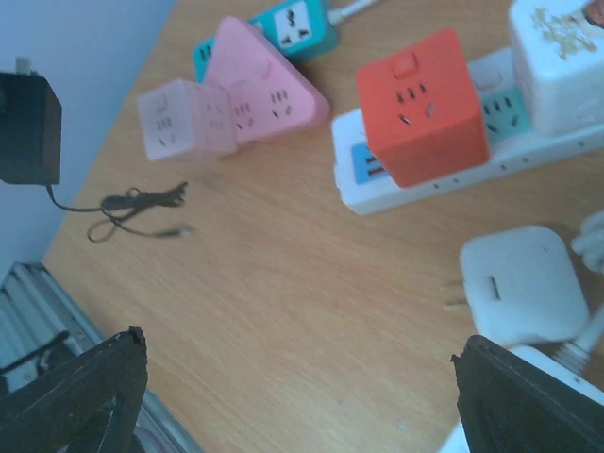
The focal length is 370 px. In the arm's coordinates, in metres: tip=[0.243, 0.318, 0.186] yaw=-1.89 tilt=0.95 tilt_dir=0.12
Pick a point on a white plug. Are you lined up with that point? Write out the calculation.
White plug: at (521, 283)
Where the gripper would land if lowered straight down: (443, 365)
Gap right in the image ≈ 0.051 m
Gap up in the image ≈ 0.043 m
Image right, in the arm's axes = (cos(yaw), sin(yaw)) = (cos(-1.89), sin(-1.89)) = (-0.314, -0.949)
Image up, in the arm's axes = (-sin(yaw), cos(yaw)) = (0.949, -0.314)
Move = gap right × image right + gap up × image up = 0.051 × (-0.314, -0.949) + 0.043 × (0.949, -0.314) = (0.025, -0.062) m
Goal = tip + move = (0.243, 0.318) + (0.025, -0.062) = (0.268, 0.256) m
Length of the move = √(0.025² + (-0.062)²) = 0.067 m
Lined up (within 0.02 m)? 0.067 ≥ 0.02, so no
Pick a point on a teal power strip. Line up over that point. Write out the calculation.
Teal power strip: at (296, 25)
Where the gripper would land if lowered straight down: (443, 365)
Gap right in the image ≈ -0.084 m
Gap up in the image ≈ 0.298 m
Image right, in the arm's axes = (cos(yaw), sin(yaw)) = (cos(-1.89), sin(-1.89)) = (-0.314, -0.949)
Image up, in the arm's axes = (-sin(yaw), cos(yaw)) = (0.949, -0.314)
Move = gap right × image right + gap up × image up = -0.084 × (-0.314, -0.949) + 0.298 × (0.949, -0.314) = (0.309, -0.014) m
Goal = tip + move = (0.243, 0.318) + (0.309, -0.014) = (0.552, 0.304) m
Length of the move = √(0.309² + (-0.014)²) = 0.309 m
Lined up to begin with (within 0.02 m)? 0.309 ≥ 0.02, so no
